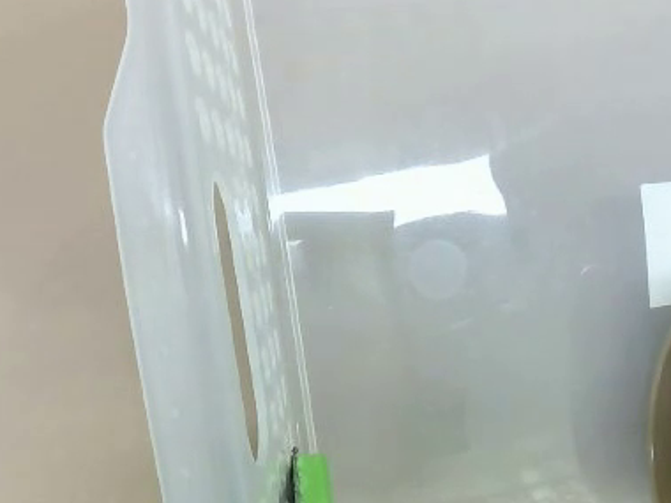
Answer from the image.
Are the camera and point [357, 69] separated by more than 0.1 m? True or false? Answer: True.
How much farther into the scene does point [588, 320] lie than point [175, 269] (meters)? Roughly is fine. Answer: Approx. 0.10 m.
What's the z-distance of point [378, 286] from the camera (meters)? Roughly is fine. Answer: Approx. 0.19 m.
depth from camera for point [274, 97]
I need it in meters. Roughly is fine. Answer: Approx. 0.19 m.
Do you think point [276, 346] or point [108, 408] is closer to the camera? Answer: Point [276, 346].
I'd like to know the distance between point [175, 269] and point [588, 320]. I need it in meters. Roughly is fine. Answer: Approx. 0.14 m.
